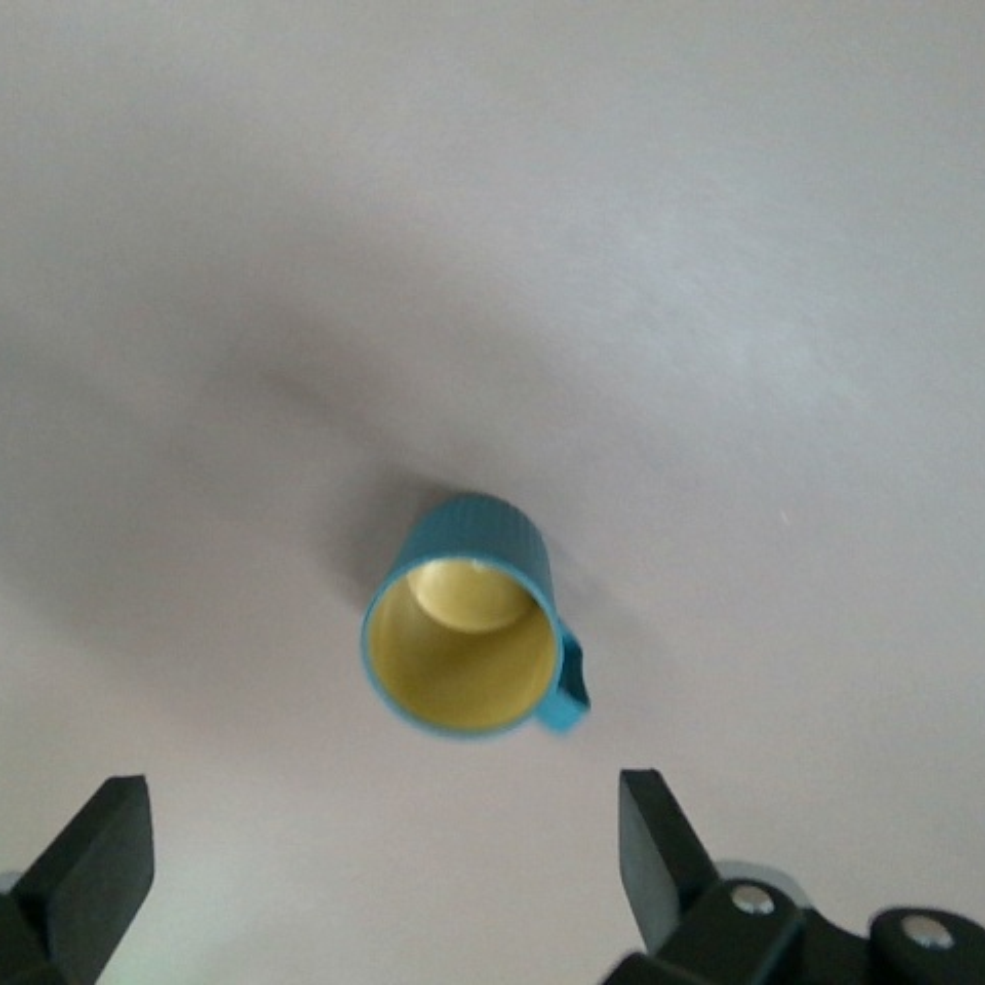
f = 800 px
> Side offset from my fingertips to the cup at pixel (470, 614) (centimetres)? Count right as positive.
3.0
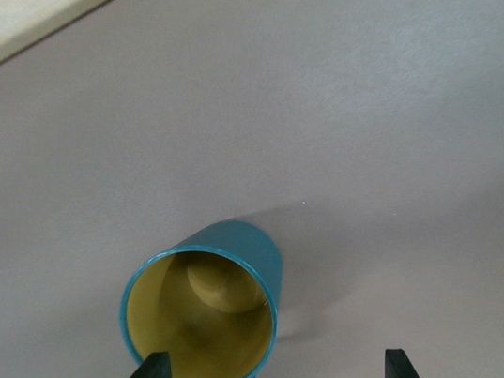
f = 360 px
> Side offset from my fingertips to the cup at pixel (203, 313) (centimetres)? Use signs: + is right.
-6.1
